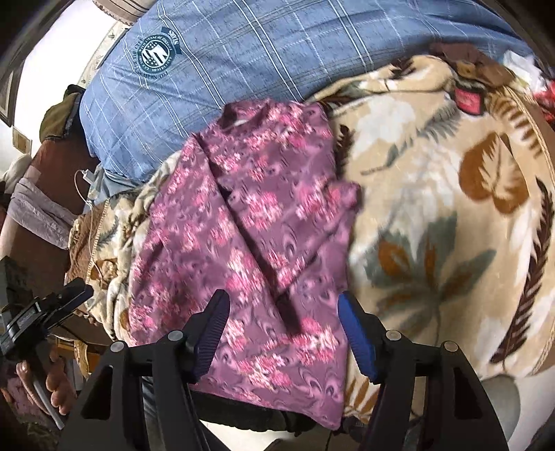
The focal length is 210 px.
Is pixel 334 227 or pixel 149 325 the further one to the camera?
pixel 149 325

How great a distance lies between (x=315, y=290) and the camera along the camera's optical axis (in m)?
0.215

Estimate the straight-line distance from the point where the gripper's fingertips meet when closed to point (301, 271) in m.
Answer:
0.101

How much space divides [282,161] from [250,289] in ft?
0.574

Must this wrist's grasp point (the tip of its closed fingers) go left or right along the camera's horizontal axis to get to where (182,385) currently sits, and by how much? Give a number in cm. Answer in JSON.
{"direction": "left", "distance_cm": 3.2}

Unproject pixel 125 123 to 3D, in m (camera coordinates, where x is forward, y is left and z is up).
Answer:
(0.440, 0.460, 0.336)

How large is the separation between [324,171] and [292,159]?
7.0cm

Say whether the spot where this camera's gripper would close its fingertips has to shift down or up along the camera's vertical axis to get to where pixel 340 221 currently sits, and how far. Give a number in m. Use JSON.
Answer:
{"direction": "up", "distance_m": 0.052}

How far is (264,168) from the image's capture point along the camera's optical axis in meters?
0.288

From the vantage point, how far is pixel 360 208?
209 mm

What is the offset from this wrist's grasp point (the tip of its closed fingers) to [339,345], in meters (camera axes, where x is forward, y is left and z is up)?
(0.059, -0.057, -0.071)

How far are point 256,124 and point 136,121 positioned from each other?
0.398m

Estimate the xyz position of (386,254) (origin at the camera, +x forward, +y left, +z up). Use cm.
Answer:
(19.8, -10.6, -1.7)

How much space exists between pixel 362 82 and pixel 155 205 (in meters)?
0.495

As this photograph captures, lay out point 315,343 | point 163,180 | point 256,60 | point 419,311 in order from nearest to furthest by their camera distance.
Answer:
point 419,311 < point 315,343 < point 256,60 < point 163,180

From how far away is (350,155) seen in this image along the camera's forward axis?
0.267m

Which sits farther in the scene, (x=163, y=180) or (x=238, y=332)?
(x=163, y=180)

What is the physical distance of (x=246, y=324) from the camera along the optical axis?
223 millimetres

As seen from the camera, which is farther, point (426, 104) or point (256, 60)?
point (256, 60)

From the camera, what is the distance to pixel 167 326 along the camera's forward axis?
292mm

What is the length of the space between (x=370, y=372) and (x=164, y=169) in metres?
0.608

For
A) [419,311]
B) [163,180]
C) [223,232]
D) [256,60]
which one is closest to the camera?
[419,311]

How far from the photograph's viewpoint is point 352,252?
0.654 ft

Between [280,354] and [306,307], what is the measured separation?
0.220 ft

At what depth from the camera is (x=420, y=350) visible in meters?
0.063

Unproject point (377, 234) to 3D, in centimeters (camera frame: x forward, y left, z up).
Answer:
(19.4, -9.4, 0.2)

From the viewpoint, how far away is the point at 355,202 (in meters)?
0.209
